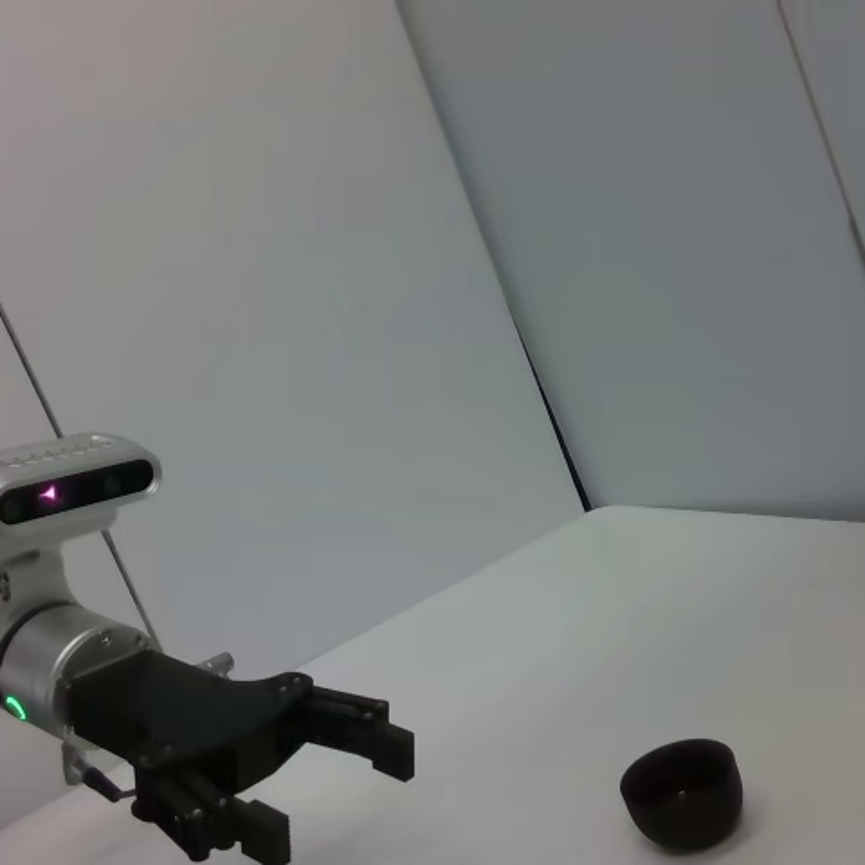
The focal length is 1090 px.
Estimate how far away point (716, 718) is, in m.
0.566
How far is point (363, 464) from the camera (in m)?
0.958
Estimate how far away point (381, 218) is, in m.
0.962
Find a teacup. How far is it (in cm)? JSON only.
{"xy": [682, 795], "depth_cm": 47.4}
